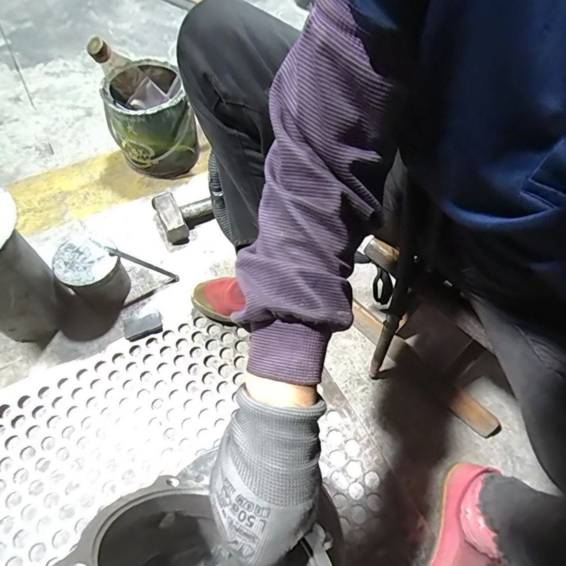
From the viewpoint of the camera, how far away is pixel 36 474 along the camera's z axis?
0.483 metres

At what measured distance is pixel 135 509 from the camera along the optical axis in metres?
0.270

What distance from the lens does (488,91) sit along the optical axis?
185mm

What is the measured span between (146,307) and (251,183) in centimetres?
30.7

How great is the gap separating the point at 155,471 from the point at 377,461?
12.01 inches

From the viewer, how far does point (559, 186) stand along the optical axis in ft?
0.612

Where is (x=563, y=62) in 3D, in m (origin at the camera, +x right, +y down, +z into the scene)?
(0.124, -0.097, 0.162)

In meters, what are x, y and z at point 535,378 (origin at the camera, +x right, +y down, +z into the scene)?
(0.212, 0.080, 0.309)

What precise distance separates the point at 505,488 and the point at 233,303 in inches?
16.04

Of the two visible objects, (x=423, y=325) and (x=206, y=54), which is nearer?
(x=206, y=54)

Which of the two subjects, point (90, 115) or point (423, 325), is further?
point (90, 115)

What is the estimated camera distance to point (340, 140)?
230 mm

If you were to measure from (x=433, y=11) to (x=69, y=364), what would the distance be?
600 millimetres

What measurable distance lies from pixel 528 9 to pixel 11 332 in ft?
2.167

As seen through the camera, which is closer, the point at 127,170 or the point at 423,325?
the point at 423,325

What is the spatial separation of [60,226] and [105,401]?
338 millimetres

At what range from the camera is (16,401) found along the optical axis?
519 millimetres

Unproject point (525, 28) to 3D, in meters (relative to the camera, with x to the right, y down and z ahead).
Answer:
(0.107, -0.112, 0.162)

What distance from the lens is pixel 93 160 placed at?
75.0 centimetres

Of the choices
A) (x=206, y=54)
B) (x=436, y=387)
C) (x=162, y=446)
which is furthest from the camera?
(x=436, y=387)

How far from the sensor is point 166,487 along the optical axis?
11.88 inches

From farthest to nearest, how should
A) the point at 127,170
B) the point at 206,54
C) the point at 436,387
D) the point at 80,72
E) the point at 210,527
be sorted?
the point at 80,72 > the point at 127,170 > the point at 436,387 > the point at 206,54 > the point at 210,527

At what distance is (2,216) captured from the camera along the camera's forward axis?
427 mm
